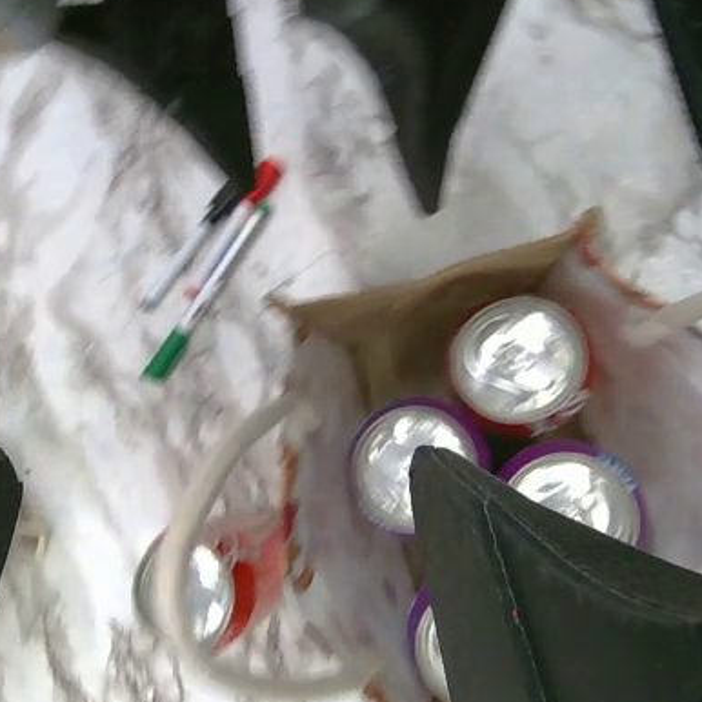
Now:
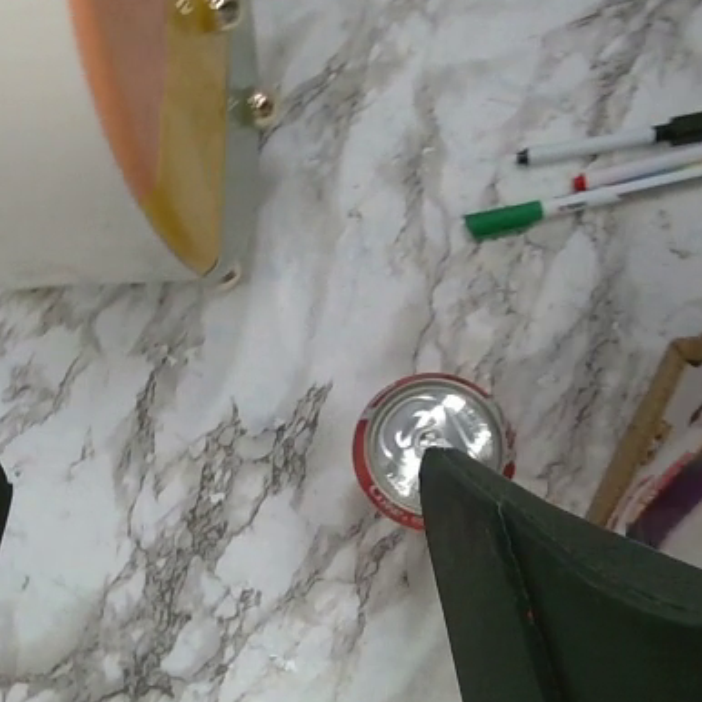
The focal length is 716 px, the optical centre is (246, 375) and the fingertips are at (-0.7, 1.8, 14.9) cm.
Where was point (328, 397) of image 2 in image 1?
[159, 564]
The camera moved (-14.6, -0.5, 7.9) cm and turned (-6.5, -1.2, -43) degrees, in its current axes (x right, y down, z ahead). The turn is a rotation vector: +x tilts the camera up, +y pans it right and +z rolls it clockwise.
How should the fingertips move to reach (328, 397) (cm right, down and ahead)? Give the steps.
Same point in image 1: (159, 564)
Lens distortion: small
With the camera's turn undone = (159, 564) rotated by (6.5, 1.2, 43) degrees = (100, 384)
Parallax in x = 100 - 328 = -228 px
Pixels from centre = 100 - 246 = -146 px
Depth = (focal length * move right - pixels from centre * move ahead) / parallax = (716 * (-14.6) - (-146) * 7.9) / (-228) = (-10453.6 - (-1153.4)) / (-228) = -9300.2 / (-228) = 40.8 cm
Right of the camera = (x - centre x) * depth / focal length = (328 - 246) * 40.8 / 716 = 4.7 cm
Down from the camera = (y - centre y) * depth / focal length = (397 - 375) * 40.8 / 716 = 1.3 cm
Offset = (right, down, depth) - fingertips = (4.7, 1.3, 40.8) - (-0.7, 1.8, 14.9) = (5.4, -0.5, 25.9) cm
Between the fingers? no
